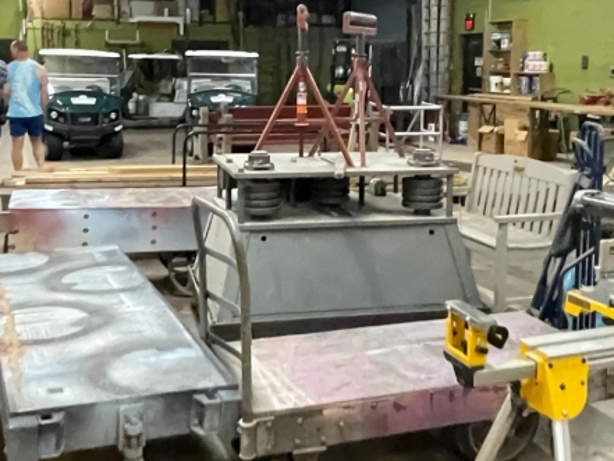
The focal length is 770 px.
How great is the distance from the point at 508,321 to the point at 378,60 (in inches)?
585

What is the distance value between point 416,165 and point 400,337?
4.32 ft

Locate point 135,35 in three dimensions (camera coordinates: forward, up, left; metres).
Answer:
(18.96, 4.92, 4.31)

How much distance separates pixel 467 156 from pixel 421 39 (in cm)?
462

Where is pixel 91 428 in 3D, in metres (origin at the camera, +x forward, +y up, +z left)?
(2.67, -0.63, 0.71)

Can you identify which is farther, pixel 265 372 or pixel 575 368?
pixel 265 372

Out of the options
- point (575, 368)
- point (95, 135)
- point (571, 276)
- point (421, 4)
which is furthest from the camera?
point (421, 4)

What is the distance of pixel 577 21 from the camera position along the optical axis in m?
12.0

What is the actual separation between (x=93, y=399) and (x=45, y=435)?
7.1 inches

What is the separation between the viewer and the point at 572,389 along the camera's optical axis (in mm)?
1898

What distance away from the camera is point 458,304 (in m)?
1.94

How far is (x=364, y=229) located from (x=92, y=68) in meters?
9.69

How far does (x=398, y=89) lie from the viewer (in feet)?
54.3

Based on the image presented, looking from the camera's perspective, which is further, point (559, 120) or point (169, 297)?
point (559, 120)

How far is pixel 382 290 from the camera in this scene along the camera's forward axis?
13.8 feet

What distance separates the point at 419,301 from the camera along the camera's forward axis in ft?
13.9

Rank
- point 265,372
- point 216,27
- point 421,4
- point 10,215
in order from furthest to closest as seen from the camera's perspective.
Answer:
point 216,27 > point 421,4 > point 10,215 > point 265,372

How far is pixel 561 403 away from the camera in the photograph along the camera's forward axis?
189cm

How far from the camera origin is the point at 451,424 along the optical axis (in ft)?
9.84

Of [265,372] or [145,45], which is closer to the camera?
[265,372]

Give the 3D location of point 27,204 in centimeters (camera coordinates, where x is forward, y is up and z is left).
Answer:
(524, 20, 188)

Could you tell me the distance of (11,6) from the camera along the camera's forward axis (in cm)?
2035

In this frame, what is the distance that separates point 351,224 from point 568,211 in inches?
46.4
